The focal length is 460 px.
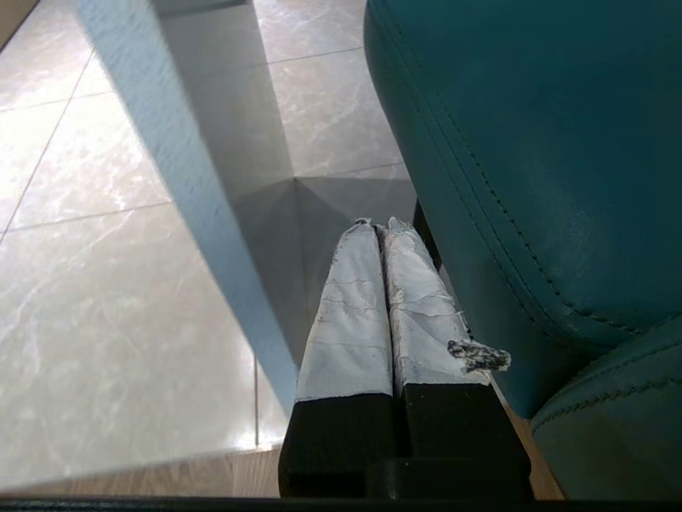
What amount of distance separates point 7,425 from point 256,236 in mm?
675

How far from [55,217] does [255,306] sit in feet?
3.072

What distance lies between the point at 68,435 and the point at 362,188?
0.774 metres

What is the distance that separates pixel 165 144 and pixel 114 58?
64 mm

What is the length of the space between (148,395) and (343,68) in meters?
1.143

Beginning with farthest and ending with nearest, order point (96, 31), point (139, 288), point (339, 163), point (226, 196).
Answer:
point (339, 163)
point (139, 288)
point (226, 196)
point (96, 31)

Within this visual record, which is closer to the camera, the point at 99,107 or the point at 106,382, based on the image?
the point at 106,382

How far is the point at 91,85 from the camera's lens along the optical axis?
5.235 feet

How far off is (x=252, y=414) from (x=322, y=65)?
1.165 metres

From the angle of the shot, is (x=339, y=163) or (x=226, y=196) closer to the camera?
(x=226, y=196)

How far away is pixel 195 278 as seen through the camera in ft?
3.193

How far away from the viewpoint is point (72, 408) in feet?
2.623

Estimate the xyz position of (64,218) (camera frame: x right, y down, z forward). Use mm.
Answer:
(-691, -93, 1141)

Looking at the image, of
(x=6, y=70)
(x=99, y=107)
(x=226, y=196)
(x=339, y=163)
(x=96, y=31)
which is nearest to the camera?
(x=96, y=31)

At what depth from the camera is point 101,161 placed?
4.233 ft

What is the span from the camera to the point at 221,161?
35.9 cm

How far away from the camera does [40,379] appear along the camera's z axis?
844 mm

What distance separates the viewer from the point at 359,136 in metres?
1.248

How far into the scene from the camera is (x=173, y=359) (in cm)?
84.9

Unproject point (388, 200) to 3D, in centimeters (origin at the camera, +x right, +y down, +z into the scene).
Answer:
(10.9, -12.7, 107.2)

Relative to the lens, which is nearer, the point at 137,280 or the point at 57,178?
the point at 137,280

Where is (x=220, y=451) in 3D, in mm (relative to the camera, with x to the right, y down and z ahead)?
(-193, 313, 731)

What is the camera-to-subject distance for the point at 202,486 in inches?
27.51
